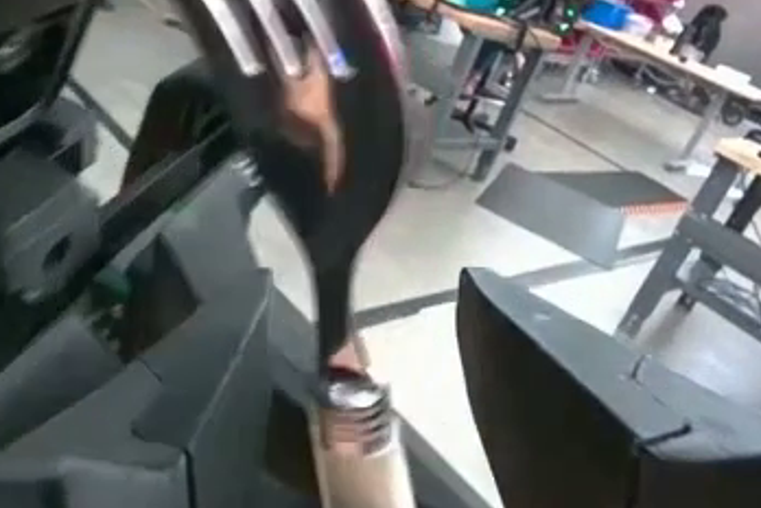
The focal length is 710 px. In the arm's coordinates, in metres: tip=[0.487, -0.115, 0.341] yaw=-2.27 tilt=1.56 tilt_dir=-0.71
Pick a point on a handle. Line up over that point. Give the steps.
Handle: pixel (353, 430)
Where the gripper would land: (342, 415)
Error right in the image ~ 0.002 m
Error up in the image ~ -0.002 m
Image right, in the arm's axes = (cos(yaw), sin(yaw)) = (cos(-2.27), sin(-2.27)) = (-0.644, -0.765)
Image up, in the arm's axes = (-sin(yaw), cos(yaw)) = (0.765, -0.644)
Move = error right * image right + error up * image up = 0.002 * (-0.644, -0.765) + (-0.002) * (0.765, -0.644) = (-0.003, 0.000) m
Target = tip + move = (0.487, -0.115) + (-0.003, 0.000) = (0.484, -0.115) m
Length of the move = sqrt((-0.003)**2 + 0.000**2) = 0.003 m
Lined up to begin with (within 0.02 m)? 0.003 < 0.02, so yes
